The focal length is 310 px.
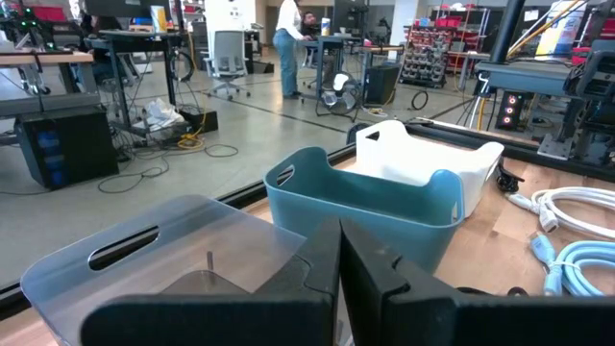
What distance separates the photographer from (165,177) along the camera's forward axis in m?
2.366

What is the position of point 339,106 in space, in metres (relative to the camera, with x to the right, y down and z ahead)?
(0.349, -0.828, 3.680)

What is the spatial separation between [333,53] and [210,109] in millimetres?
1596

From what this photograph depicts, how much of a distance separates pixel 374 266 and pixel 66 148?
2.845 m

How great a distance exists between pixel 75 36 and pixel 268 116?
185.8 centimetres

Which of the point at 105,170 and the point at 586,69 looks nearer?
the point at 586,69

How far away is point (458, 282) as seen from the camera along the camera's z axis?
1.014 feet

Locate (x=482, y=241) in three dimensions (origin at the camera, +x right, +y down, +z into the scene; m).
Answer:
(0.204, 0.077, 0.366)

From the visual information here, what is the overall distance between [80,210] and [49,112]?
32.62 inches

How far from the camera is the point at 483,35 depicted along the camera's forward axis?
4152 mm

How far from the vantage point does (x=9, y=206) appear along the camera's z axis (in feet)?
6.936

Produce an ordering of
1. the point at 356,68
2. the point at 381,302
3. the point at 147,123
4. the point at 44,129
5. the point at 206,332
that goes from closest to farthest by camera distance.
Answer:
1. the point at 206,332
2. the point at 381,302
3. the point at 44,129
4. the point at 147,123
5. the point at 356,68

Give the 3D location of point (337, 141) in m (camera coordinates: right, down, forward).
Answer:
(0.242, -0.302, 2.732)

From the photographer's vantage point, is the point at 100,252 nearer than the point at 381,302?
No

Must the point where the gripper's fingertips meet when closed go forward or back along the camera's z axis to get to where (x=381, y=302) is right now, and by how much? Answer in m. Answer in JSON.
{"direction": "back", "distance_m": 0.049}

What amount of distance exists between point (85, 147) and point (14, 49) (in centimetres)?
93.0

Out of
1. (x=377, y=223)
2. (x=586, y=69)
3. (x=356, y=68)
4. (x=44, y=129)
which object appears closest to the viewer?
(x=377, y=223)

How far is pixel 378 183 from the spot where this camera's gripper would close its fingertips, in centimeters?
31.1

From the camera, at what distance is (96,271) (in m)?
0.273

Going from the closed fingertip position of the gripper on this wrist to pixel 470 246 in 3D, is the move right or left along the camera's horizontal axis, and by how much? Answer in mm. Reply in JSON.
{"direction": "right", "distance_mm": 176}

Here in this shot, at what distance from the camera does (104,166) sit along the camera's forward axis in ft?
8.026

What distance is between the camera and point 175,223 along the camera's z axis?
342 millimetres

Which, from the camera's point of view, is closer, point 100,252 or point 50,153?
point 100,252

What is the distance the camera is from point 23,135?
2.113 m

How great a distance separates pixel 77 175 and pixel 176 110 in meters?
1.149

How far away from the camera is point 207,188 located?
2184 mm

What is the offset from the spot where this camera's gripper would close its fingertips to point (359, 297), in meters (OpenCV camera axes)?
(0.002, 0.011, -0.033)
